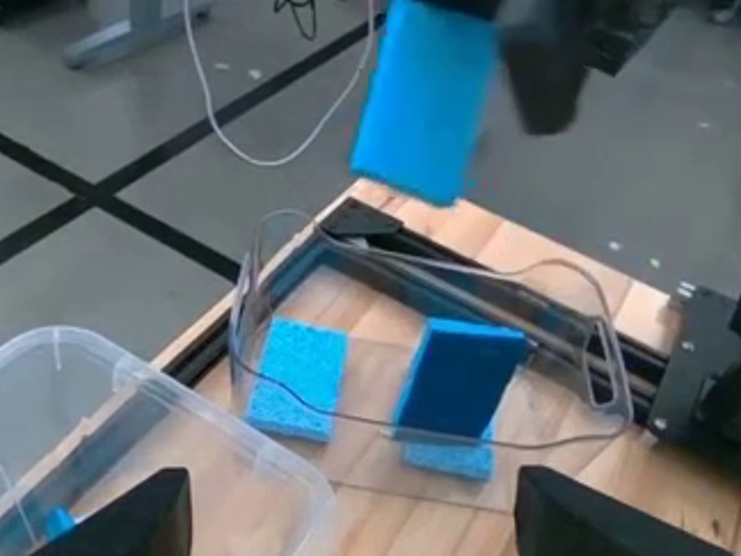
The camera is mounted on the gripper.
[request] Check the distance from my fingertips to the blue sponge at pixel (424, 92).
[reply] It measures 0.313 m.
